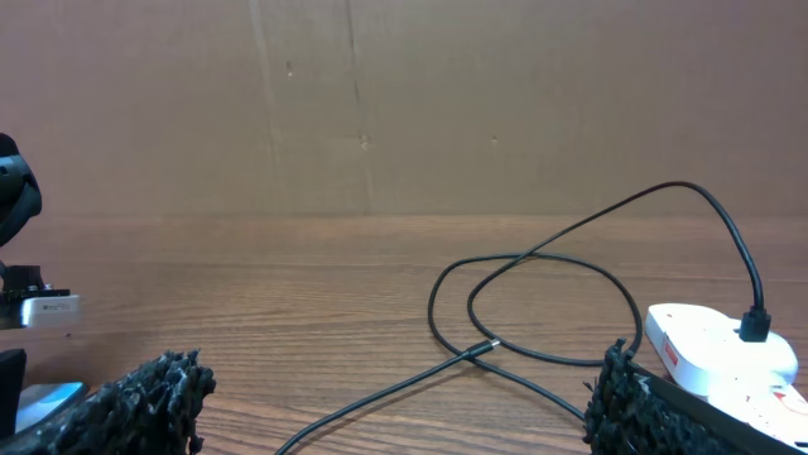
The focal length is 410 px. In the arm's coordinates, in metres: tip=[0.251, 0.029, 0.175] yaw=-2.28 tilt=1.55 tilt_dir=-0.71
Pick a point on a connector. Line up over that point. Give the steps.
Connector: pixel (755, 322)
Going straight down, the gripper lands: below the picture
Offset right in the picture ≈ 0.222 m
Offset up in the picture ≈ 0.140 m
Picture right, in the arm's axes = (cos(yaw), sin(yaw)) = (cos(-2.28), sin(-2.28)) = (-0.651, -0.759)
Picture up, in the arm's axes = (-sin(yaw), cos(yaw)) = (0.759, -0.651)
Move = offset right · picture right + offset up · picture up = 0.222 · (-0.651, -0.759) + 0.140 · (0.759, -0.651) = (-0.038, -0.260) m
Goal = tip + move = (0.251, 0.029) + (-0.038, -0.260) = (0.213, -0.231) m
Distance to move = √((-0.038)² + (-0.260)²) = 0.263 m
Already lined up (within 0.02 m)? 0.263 ≥ 0.02, so no
